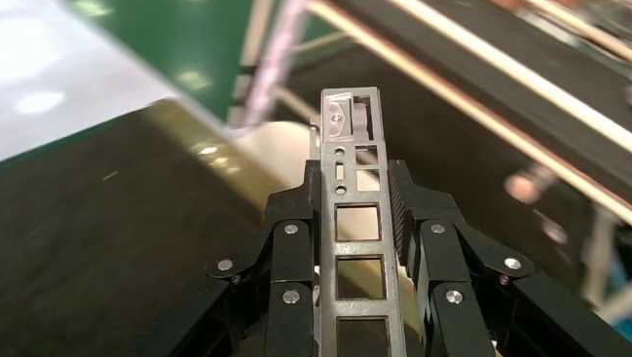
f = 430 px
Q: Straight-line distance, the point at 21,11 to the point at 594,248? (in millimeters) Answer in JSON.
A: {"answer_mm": 1542}
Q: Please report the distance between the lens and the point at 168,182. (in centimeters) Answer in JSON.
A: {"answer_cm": 38.3}
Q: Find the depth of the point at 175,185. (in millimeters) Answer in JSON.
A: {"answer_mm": 384}
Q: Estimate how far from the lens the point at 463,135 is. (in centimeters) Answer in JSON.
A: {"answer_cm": 145.7}
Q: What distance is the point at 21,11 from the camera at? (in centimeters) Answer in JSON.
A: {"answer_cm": 66.8}
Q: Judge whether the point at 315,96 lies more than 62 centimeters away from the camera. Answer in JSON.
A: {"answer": true}
